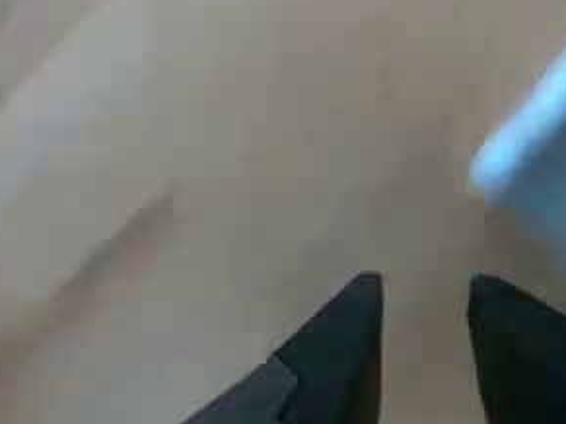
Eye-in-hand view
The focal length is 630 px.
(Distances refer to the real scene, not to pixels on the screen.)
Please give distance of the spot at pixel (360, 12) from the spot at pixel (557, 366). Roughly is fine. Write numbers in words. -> Eight centimetres.
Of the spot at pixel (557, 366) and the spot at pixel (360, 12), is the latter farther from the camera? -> Yep.
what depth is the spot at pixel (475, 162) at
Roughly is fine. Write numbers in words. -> Twelve centimetres.
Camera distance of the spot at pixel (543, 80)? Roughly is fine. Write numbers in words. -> Twelve centimetres.
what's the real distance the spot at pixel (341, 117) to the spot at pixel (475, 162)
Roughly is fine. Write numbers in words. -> Three centimetres.
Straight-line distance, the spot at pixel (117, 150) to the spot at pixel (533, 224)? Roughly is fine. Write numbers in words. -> Nine centimetres.
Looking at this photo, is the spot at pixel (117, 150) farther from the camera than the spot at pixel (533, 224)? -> Yep.
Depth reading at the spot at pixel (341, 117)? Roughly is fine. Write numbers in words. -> Thirteen centimetres.
